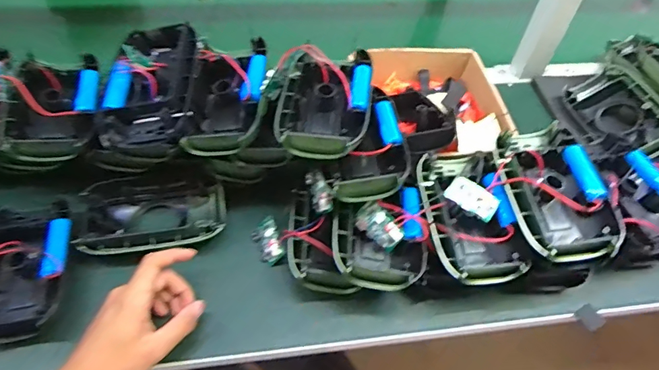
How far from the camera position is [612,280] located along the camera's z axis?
1.796 ft

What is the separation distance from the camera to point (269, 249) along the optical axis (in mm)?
525

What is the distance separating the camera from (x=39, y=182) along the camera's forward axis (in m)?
0.601

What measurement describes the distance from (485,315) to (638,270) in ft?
0.707

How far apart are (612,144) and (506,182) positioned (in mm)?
201

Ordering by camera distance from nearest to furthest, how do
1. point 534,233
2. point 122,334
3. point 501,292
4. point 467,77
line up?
point 122,334, point 534,233, point 501,292, point 467,77

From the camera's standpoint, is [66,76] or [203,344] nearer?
[203,344]

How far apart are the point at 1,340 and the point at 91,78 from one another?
308mm

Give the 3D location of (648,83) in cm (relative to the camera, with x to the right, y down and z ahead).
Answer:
(46.0, -14.6, 65.5)

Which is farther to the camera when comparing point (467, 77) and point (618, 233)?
point (467, 77)

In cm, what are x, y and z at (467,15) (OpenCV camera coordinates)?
(33.9, -41.5, 111.1)

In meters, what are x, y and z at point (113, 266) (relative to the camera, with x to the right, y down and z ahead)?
(-0.242, 0.091, 0.508)

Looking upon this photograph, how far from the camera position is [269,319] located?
0.501 meters

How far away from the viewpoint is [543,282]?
0.516 metres

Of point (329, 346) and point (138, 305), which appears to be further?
point (329, 346)

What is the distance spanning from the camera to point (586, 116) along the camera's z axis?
0.685 meters

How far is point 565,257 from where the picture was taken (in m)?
0.453

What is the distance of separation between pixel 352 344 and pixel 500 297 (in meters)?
0.184

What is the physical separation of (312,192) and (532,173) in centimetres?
25.3

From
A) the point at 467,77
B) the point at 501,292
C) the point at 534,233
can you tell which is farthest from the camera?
the point at 467,77

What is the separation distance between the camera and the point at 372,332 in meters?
0.494

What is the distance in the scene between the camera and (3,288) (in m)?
0.490

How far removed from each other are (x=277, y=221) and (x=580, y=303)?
14.28 inches
